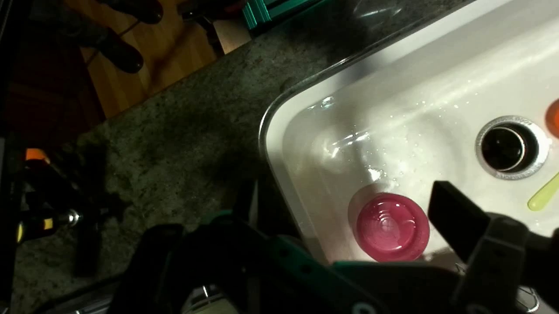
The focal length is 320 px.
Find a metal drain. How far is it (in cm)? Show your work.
Position in the image: (536, 153)
Opposite edges: (512, 115), (512, 179)
Apparent size = 179 − 115 = 64 px
True size ≈ 11.3 cm
Depth = focal length × true size / apparent size = 320 × 11.3 / 64 = 56.5 cm
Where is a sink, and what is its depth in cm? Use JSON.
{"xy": [441, 141], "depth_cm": 58.2}
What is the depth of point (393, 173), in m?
0.593
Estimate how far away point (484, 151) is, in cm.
57.3
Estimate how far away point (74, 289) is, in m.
0.469
